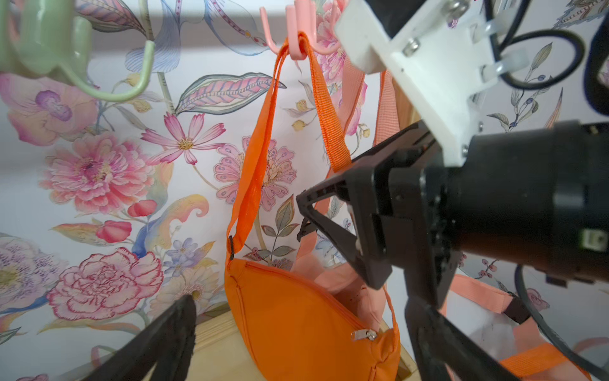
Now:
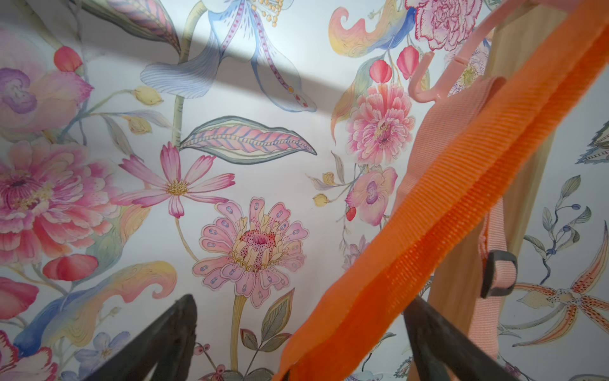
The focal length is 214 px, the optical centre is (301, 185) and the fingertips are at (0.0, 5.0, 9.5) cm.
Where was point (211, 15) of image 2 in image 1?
out of view
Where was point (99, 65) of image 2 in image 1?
[94, 67]
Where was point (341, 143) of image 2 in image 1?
[307, 70]
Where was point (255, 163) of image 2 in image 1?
[237, 110]
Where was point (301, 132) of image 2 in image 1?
[268, 72]
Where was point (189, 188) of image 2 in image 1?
[193, 142]
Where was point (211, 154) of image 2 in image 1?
[200, 112]
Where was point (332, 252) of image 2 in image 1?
[317, 163]
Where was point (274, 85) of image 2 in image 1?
[231, 34]
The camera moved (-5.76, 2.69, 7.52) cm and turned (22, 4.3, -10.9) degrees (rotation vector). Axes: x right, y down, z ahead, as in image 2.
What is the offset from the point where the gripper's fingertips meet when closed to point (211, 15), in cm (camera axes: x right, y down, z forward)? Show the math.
In image 1: out of view, so can't triangulate
Depth ≈ 21.8 cm
Right of the camera ≈ -9.2 cm
Down from the camera ≈ -16.3 cm
Offset = (right, down, depth) − fingertips = (-9.2, -16.3, 21.8) − (0.0, 5.0, 9.5) = (-9.2, -21.3, 12.3) cm
Between the fingers? no
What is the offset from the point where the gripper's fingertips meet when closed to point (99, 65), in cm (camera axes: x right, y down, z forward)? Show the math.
In image 1: (94, 67)
Lens distortion: small
With the camera's turn undone = (94, 67) rotated by (-22, -4.3, 10.9) degrees = (113, 121)
Shift in y = 121 − 65 = 56 px
Pixels from centre = 121 − 185 = -64 px
Depth = (focal length × move down − pixels from centre × move ahead) ÷ shift = (214 × 2.69 − (-64) × 7.52) ÷ 56 = (575.66 − (-481.28)) ÷ 56 = 1056.94 ÷ 56 = 18.9 cm
Right of the camera ≈ -17.9 cm
Down from the camera ≈ -10.0 cm
Offset = (right, down, depth) − fingertips = (-17.9, -10.0, 18.9) − (0.0, 5.0, 9.5) = (-17.9, -15.0, 9.4) cm
Between the fingers? no
